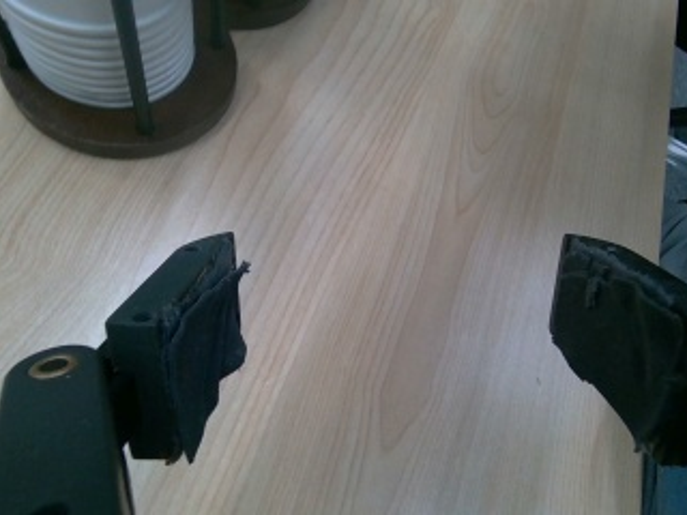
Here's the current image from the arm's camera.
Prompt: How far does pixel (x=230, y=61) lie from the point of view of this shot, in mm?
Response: 242

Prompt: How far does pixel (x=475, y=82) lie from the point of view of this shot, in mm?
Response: 296

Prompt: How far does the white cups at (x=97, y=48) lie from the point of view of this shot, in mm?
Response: 182

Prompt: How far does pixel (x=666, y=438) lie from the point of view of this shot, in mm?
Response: 71

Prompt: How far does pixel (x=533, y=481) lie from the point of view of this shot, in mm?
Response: 208

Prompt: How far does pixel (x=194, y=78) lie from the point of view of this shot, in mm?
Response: 232

